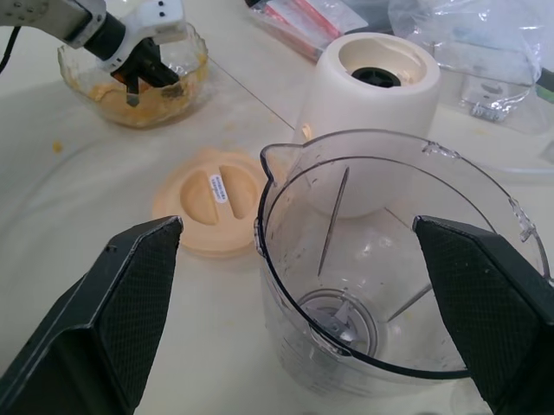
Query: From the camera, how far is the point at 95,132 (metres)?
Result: 0.406 m.
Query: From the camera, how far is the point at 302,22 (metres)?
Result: 0.535 m.
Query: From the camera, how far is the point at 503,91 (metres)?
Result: 0.472 m.
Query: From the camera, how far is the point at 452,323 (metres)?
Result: 0.081 m.
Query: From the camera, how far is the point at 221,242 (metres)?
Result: 0.310 m.
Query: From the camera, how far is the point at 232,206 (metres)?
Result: 0.338 m.
